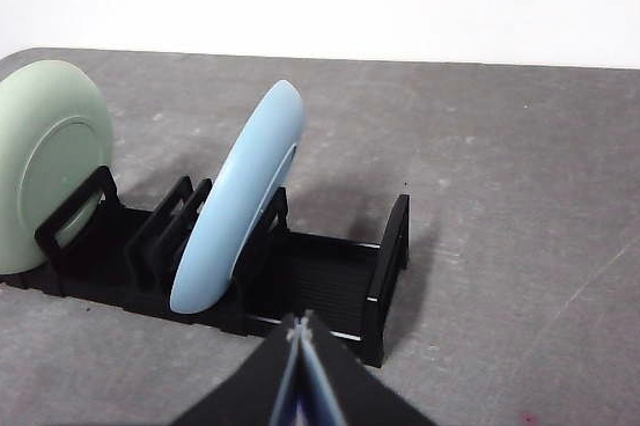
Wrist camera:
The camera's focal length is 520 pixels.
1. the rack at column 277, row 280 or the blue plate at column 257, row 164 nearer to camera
The blue plate
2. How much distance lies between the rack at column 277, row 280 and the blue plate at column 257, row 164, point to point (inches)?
6.8 inches
